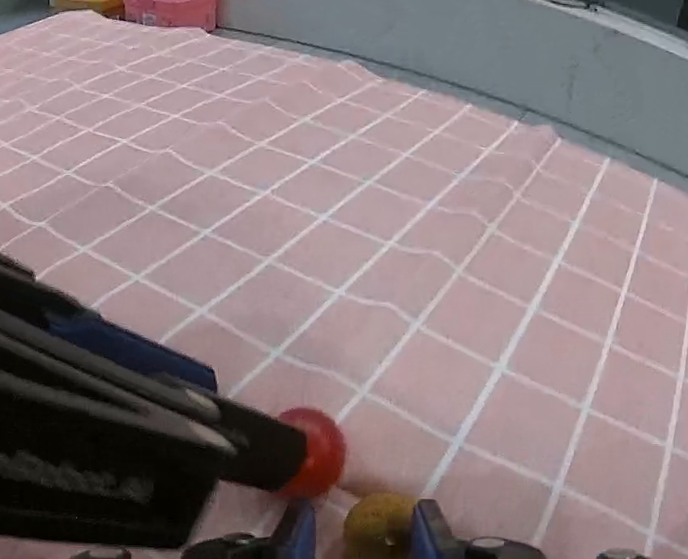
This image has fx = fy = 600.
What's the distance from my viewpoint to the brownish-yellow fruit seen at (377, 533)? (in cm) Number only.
13.9

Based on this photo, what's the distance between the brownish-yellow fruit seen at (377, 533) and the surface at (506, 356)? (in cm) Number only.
12.7

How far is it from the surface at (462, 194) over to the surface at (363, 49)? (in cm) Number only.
151.4

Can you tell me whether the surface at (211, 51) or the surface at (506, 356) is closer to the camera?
surface at (506, 356)

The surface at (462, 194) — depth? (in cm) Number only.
34.6

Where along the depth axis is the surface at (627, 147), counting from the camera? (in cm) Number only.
145.6

